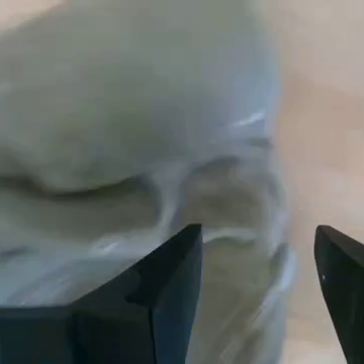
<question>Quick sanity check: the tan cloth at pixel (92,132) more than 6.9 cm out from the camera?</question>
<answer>Yes.</answer>
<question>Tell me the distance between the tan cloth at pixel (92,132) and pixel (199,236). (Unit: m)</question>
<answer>0.051 m.</answer>
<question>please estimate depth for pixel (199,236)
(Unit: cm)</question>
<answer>9.8 cm.</answer>
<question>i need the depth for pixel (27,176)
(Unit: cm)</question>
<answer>12.2 cm.</answer>
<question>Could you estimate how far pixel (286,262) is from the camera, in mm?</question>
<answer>124 mm.</answer>
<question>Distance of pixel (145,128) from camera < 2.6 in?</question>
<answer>No.</answer>
